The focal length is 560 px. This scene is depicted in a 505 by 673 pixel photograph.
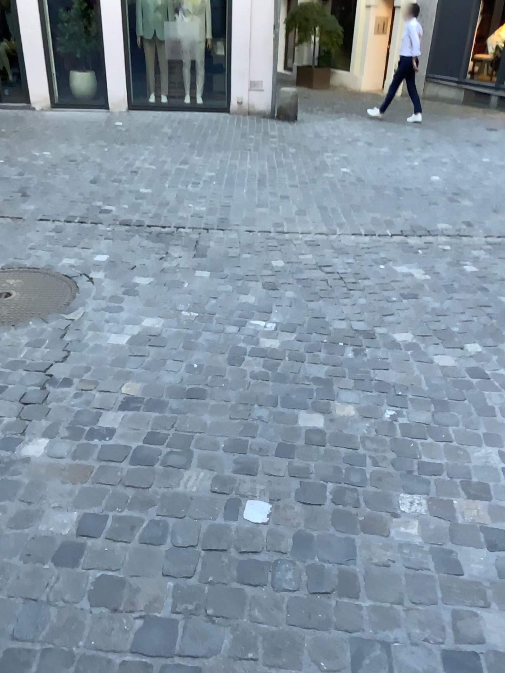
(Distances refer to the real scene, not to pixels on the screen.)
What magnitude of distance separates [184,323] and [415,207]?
9.23 feet

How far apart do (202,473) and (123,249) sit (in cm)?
224

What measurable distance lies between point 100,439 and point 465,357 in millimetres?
1695

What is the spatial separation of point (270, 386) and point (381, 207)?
2.91 m

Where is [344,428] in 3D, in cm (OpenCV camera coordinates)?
(35, 38, 213)

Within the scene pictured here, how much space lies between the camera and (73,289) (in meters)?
3.18

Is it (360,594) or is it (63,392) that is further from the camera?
(63,392)

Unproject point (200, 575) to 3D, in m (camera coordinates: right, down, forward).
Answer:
(-0.14, 0.67, 1.52)

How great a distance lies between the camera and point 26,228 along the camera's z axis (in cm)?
409

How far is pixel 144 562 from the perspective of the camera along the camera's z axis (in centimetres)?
155

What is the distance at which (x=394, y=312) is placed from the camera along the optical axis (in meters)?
3.04

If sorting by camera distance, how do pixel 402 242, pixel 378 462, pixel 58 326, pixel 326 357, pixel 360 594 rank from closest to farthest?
pixel 360 594 < pixel 378 462 < pixel 326 357 < pixel 58 326 < pixel 402 242

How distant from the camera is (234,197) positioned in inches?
197

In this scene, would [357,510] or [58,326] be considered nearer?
[357,510]

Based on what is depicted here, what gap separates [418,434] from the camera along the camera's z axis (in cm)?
211

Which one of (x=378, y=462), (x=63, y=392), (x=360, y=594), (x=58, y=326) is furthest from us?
(x=58, y=326)

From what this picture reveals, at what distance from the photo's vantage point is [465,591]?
150 cm

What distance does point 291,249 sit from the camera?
3.88 metres

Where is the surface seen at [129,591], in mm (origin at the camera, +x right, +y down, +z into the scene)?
(-320, 686, 1469)

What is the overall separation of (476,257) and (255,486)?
272 cm

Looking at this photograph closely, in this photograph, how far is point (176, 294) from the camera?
3.15m

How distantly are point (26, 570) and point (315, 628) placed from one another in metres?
0.78

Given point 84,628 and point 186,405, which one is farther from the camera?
point 186,405
